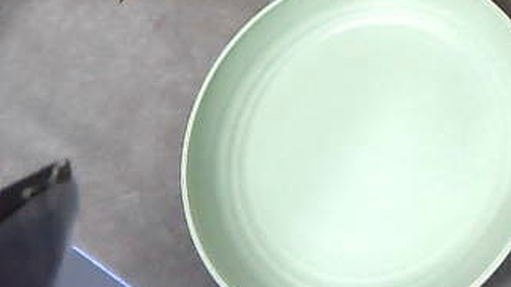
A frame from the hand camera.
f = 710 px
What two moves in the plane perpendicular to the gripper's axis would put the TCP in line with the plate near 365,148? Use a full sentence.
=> To center the plate near 365,148 on the tool axis, the gripper moves 20 mm to the right and 121 mm down.
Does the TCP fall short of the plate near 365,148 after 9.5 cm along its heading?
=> Yes
